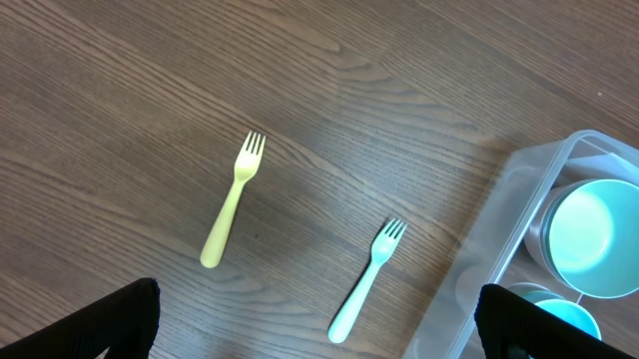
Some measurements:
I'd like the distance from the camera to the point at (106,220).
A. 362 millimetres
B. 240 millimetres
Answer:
A
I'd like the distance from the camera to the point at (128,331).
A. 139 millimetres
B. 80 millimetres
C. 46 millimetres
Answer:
B
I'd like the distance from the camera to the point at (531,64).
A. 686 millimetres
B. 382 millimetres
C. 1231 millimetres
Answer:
B
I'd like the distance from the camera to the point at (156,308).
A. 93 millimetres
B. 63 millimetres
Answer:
A
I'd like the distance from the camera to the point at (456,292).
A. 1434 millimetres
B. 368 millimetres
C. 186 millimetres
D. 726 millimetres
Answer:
B
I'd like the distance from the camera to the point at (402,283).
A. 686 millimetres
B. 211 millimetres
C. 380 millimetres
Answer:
C
